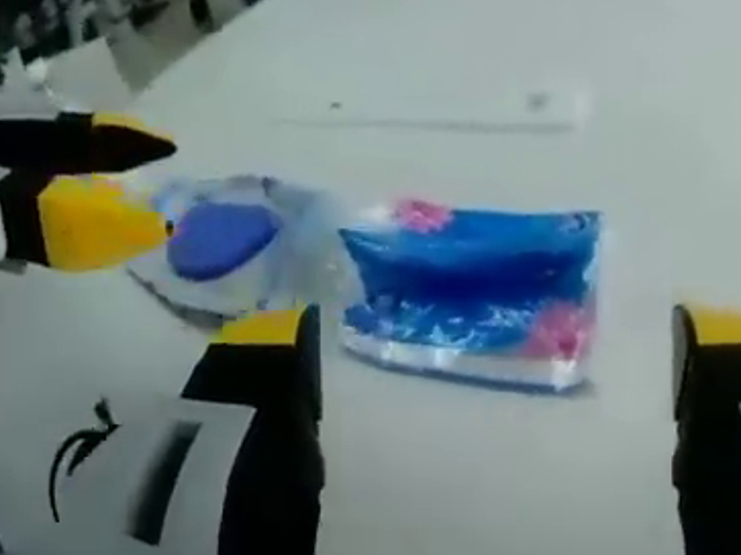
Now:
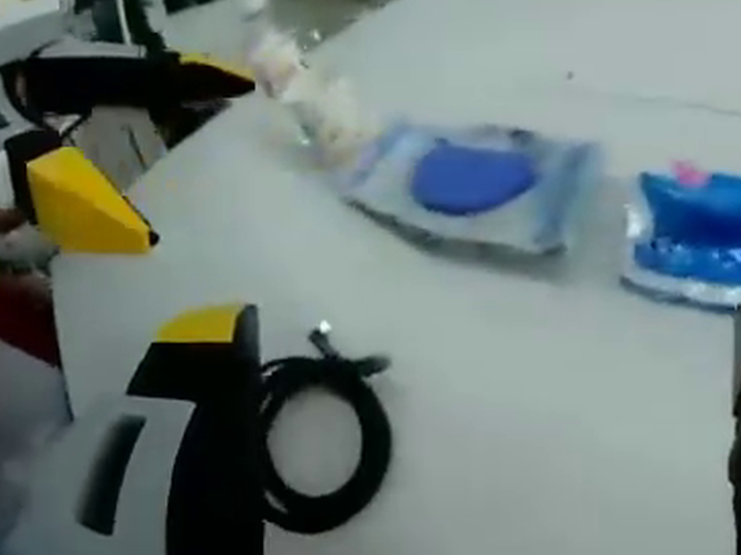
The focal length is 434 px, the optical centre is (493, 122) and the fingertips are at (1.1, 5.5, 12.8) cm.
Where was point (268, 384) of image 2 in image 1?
[70, 458]
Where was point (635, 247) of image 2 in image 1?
[346, 311]
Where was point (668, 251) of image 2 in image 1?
[390, 311]
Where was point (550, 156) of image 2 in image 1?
[287, 207]
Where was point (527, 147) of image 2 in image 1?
[270, 198]
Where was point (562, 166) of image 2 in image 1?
[292, 219]
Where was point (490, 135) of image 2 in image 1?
[242, 187]
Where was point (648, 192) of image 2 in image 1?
[351, 248]
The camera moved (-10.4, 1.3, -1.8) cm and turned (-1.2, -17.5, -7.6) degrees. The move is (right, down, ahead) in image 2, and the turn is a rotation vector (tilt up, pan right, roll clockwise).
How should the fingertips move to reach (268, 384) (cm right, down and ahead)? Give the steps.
Match in image 1: (70, 458)
Lens distortion: too large to triangulate
Depth ≈ 19.5 cm
Right of the camera ≈ -13.2 cm
Down from the camera ≈ 15.5 cm
Offset = (right, down, depth) - fingertips = (-13.2, 15.5, 19.5) - (1.1, 5.5, 12.8) = (-14.3, 10.0, 6.7) cm
If I closed now, would that point be between the fingertips? no
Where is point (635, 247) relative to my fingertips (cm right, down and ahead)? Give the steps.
Match in image 1: (346, 311)
Lens distortion: too large to triangulate
Depth ≈ 23.2 cm
Right of the camera ≈ 8.2 cm
Down from the camera ≈ 7.2 cm
Offset = (right, down, depth) - fingertips = (8.2, 7.2, 23.2) - (1.1, 5.5, 12.8) = (7.1, 1.7, 10.4) cm
If I closed now, would that point be between the fingertips? no
